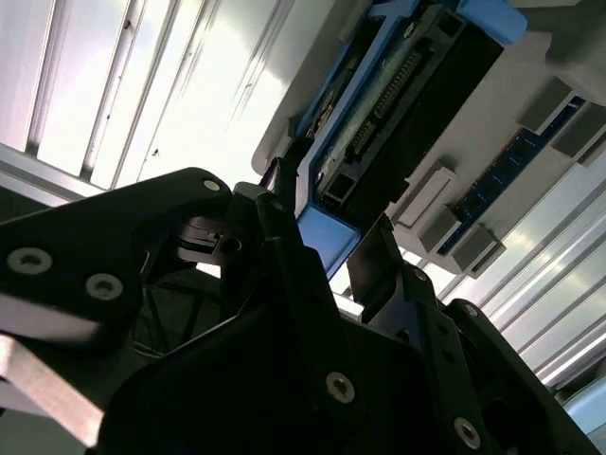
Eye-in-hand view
### Distance from camera to the spot at pixel (591, 263) minus distance to the spot at pixel (468, 171): what is it (centimeters)?
approximately 5.4 centimeters

### Distance from camera to the spot at pixel (517, 222) minus distance to the spot at pixel (363, 172): what is it (centimeters)?
approximately 18.6 centimeters

### How far back from the spot at pixel (219, 243) is the spot at pixel (22, 105) along the optical axis (centimeters)?
approximately 15.4 centimeters

### How far off is the spot at pixel (26, 113) from the spot at pixel (219, 243) (centimeters)?
approximately 24.6 centimeters

### Measure how far the spot at pixel (591, 263) and the spot at pixel (468, 171) are from each other. Give it in centimeters.
approximately 16.4 centimeters

### Checking: how far is the spot at pixel (363, 172) from the spot at pixel (517, 222) (centimeters)?
approximately 24.5 centimeters

### What distance is the spot at pixel (26, 113) from the camera at (centimeters)?
approximately 26.1 centimeters

